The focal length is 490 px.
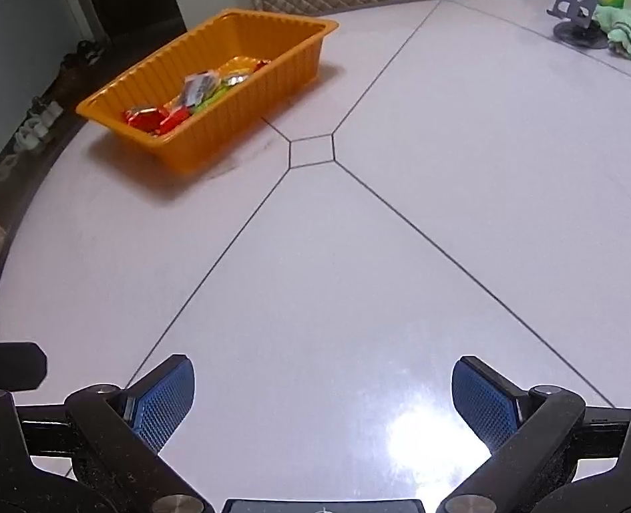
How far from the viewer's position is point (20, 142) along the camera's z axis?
218.5cm

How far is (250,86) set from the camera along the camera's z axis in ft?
1.615

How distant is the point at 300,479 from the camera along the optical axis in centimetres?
29.0

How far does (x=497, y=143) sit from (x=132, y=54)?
2885 mm

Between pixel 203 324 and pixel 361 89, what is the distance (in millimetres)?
335

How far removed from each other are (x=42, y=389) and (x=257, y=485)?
21.3cm

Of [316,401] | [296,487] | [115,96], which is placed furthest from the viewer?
[115,96]

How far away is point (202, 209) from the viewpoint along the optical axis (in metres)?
0.475

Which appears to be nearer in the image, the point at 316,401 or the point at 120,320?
the point at 316,401

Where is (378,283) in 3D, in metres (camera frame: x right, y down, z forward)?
(0.047, 0.021, 0.377)

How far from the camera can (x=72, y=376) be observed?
37.4 centimetres

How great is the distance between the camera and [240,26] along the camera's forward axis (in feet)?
2.132

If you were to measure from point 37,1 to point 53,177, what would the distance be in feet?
8.580

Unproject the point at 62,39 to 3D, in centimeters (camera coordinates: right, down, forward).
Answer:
(-160.1, -135.1, 264.7)

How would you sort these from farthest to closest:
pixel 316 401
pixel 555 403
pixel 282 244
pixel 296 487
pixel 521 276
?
pixel 282 244, pixel 521 276, pixel 316 401, pixel 296 487, pixel 555 403

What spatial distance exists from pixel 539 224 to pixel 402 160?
14.6 centimetres

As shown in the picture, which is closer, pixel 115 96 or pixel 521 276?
pixel 521 276

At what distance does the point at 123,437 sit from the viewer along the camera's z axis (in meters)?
0.074

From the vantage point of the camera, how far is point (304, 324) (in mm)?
366

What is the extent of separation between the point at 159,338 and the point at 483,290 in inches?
9.98

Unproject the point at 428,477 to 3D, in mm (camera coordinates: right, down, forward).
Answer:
(67, 133, 274)

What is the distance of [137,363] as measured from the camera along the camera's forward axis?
1.223 ft

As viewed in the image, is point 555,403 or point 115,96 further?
point 115,96
